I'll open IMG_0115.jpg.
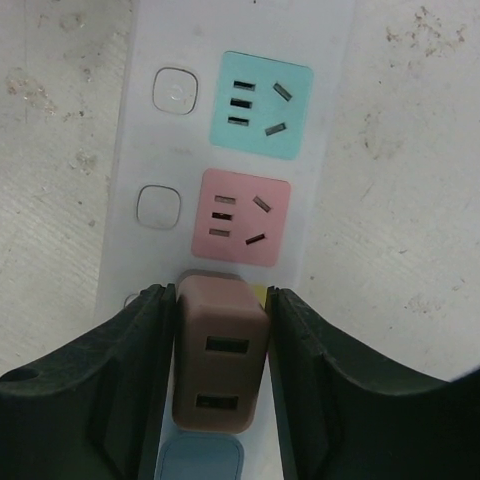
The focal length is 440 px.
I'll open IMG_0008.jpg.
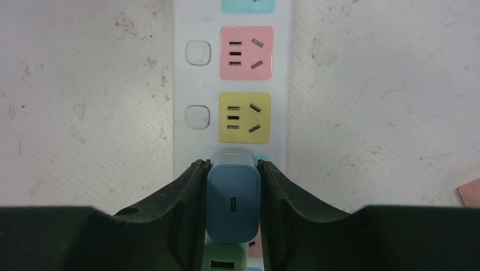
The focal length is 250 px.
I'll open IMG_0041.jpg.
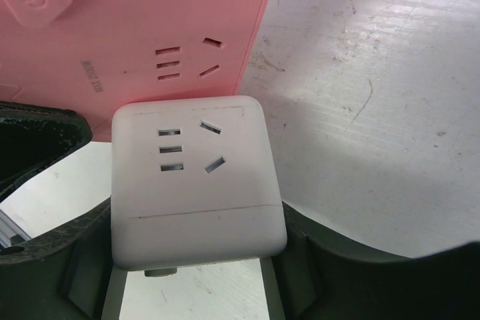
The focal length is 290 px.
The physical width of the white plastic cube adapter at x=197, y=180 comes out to 5.4 cm.
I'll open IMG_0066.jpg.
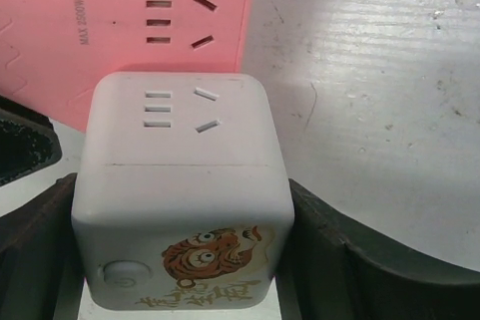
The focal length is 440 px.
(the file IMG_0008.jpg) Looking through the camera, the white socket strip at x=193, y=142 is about 17.4 cm away.
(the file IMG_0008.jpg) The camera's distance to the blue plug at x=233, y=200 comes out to 12.9 cm.
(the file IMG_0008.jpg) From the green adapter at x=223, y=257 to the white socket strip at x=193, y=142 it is 7.8 cm.
